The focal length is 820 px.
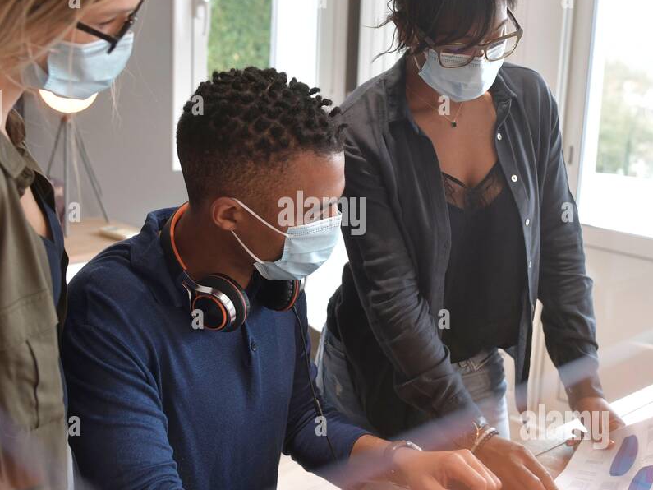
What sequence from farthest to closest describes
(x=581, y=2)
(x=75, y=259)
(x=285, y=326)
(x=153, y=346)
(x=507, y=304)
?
(x=581, y=2) → (x=75, y=259) → (x=507, y=304) → (x=285, y=326) → (x=153, y=346)

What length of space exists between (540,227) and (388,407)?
1.45 feet

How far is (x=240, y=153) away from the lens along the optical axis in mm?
1122

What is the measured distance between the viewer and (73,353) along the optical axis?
1.04m

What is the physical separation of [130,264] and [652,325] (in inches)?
82.5

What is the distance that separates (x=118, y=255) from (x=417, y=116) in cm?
62

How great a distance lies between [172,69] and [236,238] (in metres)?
1.88

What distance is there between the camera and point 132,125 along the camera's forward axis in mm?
2859

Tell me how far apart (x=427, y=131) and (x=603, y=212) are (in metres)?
1.64

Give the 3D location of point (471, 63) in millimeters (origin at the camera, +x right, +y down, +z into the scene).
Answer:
(243, -305, 1389)

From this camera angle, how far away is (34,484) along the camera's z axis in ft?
2.61

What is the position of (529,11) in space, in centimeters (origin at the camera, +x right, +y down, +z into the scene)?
(70, -81, 286)

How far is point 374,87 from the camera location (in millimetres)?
1453

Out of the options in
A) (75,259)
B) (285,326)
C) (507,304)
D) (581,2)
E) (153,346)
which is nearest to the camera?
(153,346)

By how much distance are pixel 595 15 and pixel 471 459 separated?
81.4 inches

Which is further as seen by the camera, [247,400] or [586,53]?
[586,53]

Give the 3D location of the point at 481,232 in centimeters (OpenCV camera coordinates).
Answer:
(28, -2, 149)

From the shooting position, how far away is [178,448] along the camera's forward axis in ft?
3.68

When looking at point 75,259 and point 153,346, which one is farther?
point 75,259

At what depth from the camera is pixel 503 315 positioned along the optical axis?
1.52 m

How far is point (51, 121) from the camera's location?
258 centimetres

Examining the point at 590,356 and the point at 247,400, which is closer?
the point at 247,400

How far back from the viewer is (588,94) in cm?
284
